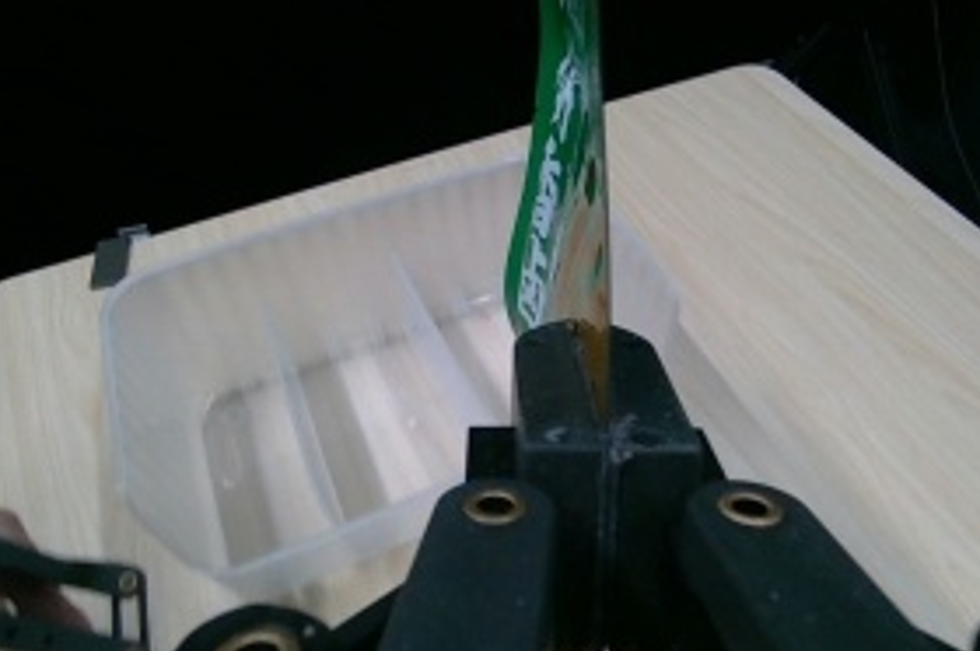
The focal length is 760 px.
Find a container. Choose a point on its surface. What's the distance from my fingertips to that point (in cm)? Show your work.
Where the fingertips would meet: at (559, 370), depth ≈ 11.2 cm
Container: at (306, 348), depth ≈ 41.9 cm
Forward = object depth - fingertip depth = 41.9 - 11.2 = 30.7 cm
Right of the fingertips ≈ -11.5 cm
Down from the fingertips ≈ 0.6 cm
Straight-line distance = √(forward² + right² + down²) = √(30.7² + (-11.5)² + 0.6²) = 32.8 cm
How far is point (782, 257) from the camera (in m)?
0.473
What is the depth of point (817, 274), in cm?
46.3
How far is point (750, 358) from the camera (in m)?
0.422
